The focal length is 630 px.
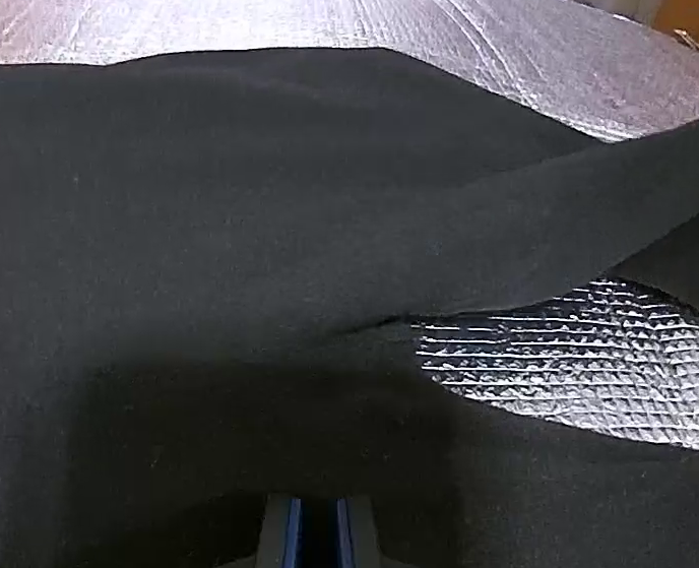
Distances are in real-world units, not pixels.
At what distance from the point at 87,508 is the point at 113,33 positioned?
27.7cm

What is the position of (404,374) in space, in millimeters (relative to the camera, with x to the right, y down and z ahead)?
(14, 22, 152)

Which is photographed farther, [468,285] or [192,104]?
[192,104]

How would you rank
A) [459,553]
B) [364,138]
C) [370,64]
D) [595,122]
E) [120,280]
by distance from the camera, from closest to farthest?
1. [459,553]
2. [120,280]
3. [364,138]
4. [370,64]
5. [595,122]

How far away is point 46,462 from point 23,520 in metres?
0.01

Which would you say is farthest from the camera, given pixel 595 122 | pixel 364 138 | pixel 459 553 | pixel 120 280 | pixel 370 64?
pixel 595 122

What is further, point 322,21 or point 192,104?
point 322,21

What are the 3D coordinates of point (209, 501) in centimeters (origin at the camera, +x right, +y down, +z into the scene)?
(-2.9, 4.4, 12.0)

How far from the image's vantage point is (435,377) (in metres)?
0.15

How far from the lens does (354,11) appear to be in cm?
37.4

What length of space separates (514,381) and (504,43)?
29.3 cm

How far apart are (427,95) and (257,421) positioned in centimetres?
17.1

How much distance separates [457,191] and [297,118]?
0.07 meters

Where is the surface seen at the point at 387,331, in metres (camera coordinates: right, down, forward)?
(0.010, 0.012, 0.163)

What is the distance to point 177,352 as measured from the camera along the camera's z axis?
0.14 metres

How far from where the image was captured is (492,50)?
363 mm

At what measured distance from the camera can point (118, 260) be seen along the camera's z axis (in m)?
0.17

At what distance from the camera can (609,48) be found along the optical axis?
1.441ft

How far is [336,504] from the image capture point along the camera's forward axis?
0.403 feet

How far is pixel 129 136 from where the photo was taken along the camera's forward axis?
20.7cm

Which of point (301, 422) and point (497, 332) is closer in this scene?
point (301, 422)

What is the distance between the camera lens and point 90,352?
0.14 metres

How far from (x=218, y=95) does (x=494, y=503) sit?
0.588 feet
